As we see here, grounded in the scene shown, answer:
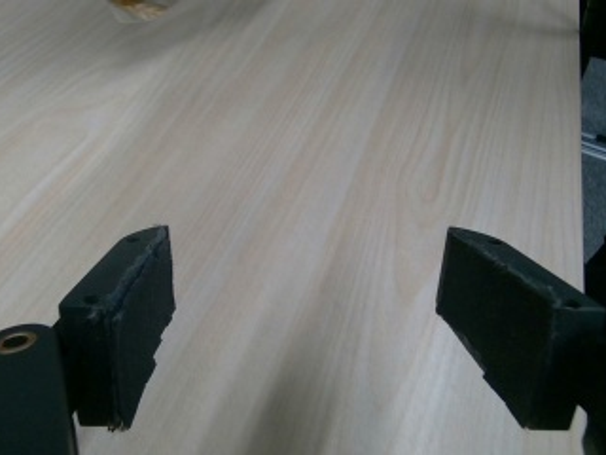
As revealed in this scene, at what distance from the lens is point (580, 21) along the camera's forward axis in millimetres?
318

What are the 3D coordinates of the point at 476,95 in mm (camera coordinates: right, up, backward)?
(99, 76, -244)

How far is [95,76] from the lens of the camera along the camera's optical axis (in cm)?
21.2

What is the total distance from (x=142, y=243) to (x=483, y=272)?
71mm

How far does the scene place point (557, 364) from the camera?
0.239ft

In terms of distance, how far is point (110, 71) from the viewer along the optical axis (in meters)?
0.22

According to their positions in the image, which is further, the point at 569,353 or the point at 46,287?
the point at 46,287

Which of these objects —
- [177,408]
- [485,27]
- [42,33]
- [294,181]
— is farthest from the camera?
[485,27]

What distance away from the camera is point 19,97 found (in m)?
0.20

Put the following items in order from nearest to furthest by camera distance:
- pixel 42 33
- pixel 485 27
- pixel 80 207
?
pixel 80 207 < pixel 42 33 < pixel 485 27

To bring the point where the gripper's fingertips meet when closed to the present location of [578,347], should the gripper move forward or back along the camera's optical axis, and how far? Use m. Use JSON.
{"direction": "back", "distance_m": 0.042}

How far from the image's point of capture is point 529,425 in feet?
0.25

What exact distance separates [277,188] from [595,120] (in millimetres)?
1496

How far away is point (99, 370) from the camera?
0.207 ft

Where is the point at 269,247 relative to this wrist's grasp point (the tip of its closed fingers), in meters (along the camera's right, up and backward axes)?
(-0.015, -0.001, -0.056)

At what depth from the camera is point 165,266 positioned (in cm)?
9.0

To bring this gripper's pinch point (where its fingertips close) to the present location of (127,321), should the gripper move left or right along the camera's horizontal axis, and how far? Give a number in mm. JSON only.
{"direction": "left", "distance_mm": 30}

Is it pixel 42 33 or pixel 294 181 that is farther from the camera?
pixel 42 33

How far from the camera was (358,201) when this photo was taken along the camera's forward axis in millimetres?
189

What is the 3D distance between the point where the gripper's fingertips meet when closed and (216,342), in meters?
0.06

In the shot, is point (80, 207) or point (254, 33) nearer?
point (80, 207)

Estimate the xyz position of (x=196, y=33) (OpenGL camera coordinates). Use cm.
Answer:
(-6.5, 11.8, -24.4)

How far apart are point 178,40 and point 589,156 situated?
1.35 meters

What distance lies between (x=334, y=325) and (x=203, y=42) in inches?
7.19

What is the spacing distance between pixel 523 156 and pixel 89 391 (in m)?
0.22

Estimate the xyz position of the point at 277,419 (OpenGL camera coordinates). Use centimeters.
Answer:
(-0.9, -6.3, -13.4)

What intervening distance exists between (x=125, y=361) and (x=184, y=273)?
9.3cm
